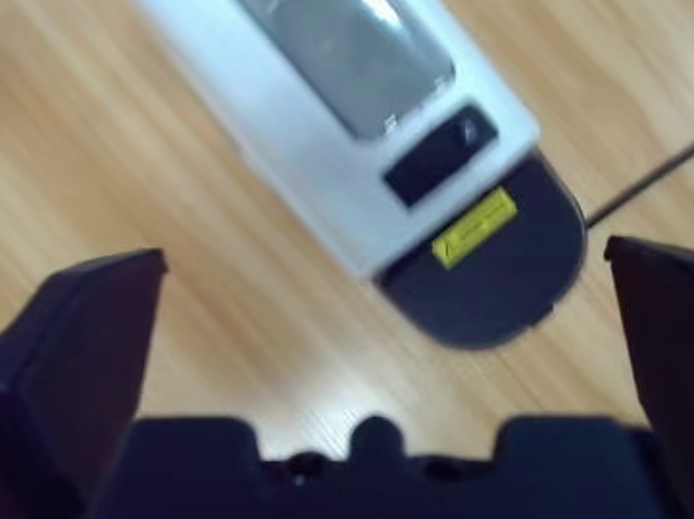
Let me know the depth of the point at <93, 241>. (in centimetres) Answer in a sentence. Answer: In this image, the depth of the point at <93, 241> is roughly 43 cm.
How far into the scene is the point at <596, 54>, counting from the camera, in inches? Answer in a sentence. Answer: In this image, the depth of the point at <596, 54> is roughly 18 in.
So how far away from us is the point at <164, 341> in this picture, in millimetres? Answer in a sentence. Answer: From where the picture was taken, the point at <164, 341> is about 430 mm away.
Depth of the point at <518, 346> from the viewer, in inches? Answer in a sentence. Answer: The point at <518, 346> lies at roughly 17 in from the camera.
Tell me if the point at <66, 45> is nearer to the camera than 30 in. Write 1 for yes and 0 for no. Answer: 1
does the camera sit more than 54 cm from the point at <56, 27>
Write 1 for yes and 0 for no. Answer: 0
